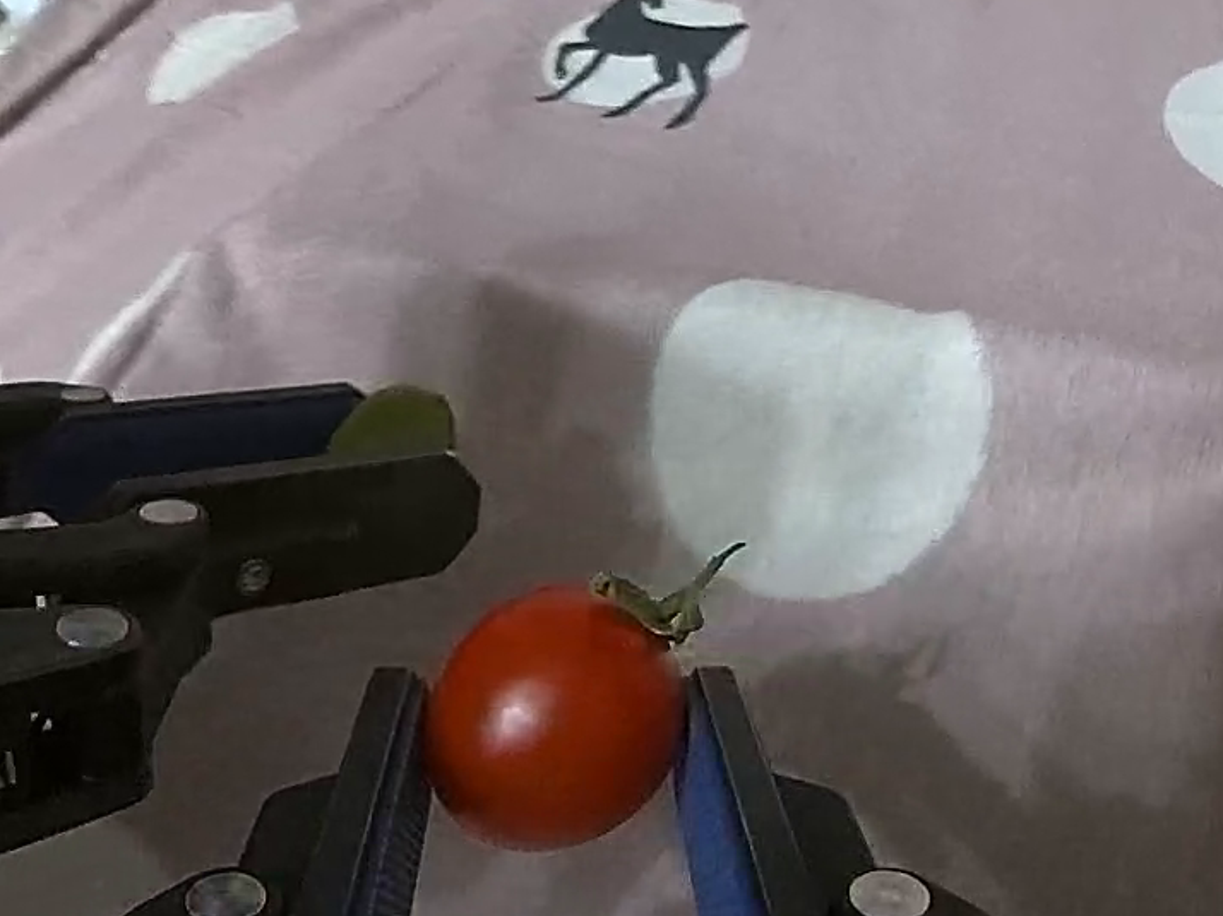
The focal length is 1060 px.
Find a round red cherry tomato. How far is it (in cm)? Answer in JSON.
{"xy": [554, 719], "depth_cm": 10.3}
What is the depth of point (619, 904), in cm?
16.2
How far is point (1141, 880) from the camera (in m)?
0.126
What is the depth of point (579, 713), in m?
0.103
